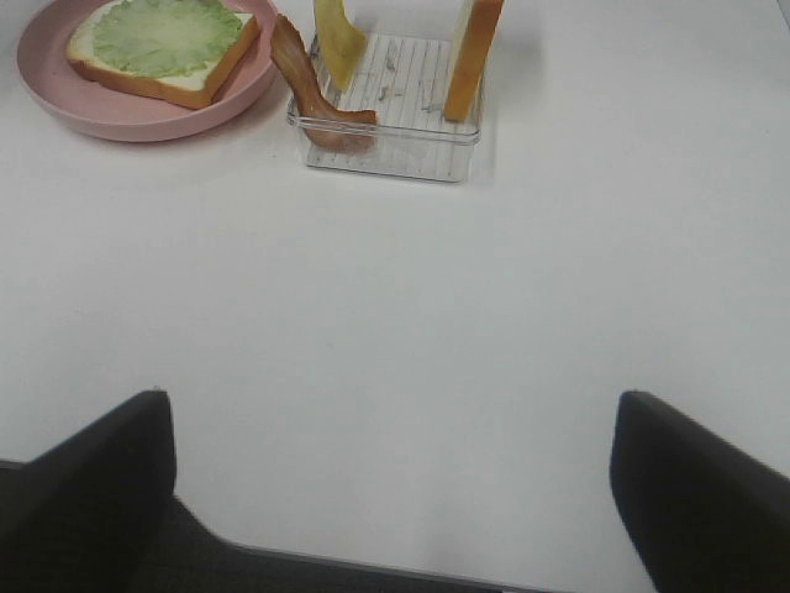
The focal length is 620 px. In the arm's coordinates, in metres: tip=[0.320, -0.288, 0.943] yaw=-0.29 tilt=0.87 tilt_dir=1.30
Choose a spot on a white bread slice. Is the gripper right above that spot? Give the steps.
White bread slice: pixel (193, 92)
Where the gripper would land: (394, 547)
Error right in the image ≈ -0.146 m
Error up in the image ≈ 0.309 m
Image right, in the arm's axes = (cos(yaw), sin(yaw)) = (cos(-0.29), sin(-0.29)) = (0.958, -0.286)
Image up, in the arm's axes = (-sin(yaw), cos(yaw)) = (0.286, 0.958)
Move = error right × image right + error up × image up = -0.146 × (0.958, -0.286) + 0.309 × (0.286, 0.958) = (-0.051, 0.338) m
Goal = tip + move = (0.320, -0.288) + (-0.051, 0.338) = (0.269, 0.050) m
Distance to move = √((-0.051)² + 0.338²) = 0.342 m
Lined up (within 0.02 m)? 0.342 ≥ 0.02, so no
